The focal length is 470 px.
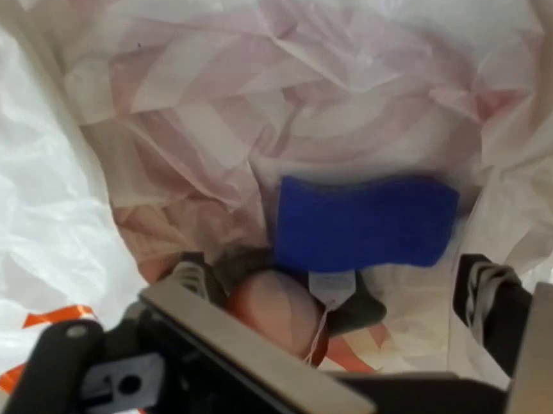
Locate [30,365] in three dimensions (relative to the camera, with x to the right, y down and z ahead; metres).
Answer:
(-0.048, 0.031, 0.089)

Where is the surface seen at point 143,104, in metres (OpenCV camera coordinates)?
(-0.077, -0.060, 0.268)

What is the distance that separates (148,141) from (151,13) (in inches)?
3.25

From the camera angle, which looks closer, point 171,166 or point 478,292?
point 478,292

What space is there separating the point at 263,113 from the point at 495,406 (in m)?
0.22

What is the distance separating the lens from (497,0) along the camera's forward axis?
0.23m

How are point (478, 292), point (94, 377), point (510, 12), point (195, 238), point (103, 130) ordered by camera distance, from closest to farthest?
point (94, 377) < point (478, 292) < point (510, 12) < point (103, 130) < point (195, 238)

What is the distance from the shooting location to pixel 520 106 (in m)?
0.26

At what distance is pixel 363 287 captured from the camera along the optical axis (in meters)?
0.35

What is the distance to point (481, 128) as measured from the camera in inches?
10.89

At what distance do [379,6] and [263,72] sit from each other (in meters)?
0.07

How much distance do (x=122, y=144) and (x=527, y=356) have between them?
25.6 centimetres

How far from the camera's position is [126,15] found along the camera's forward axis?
23.4 cm

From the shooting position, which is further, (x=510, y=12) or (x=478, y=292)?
(x=510, y=12)

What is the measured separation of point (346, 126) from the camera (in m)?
0.29

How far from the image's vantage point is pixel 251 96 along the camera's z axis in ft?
0.89

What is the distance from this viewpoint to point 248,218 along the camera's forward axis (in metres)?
0.35

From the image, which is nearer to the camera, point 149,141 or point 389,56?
point 389,56

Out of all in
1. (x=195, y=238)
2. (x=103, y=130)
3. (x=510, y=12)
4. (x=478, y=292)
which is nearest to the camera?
(x=478, y=292)

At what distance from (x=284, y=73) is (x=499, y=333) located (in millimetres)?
169

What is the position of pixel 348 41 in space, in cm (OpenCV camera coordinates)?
(3.5, -8.3, 23.7)

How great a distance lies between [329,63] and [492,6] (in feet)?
0.26

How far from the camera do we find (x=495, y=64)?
0.25 meters
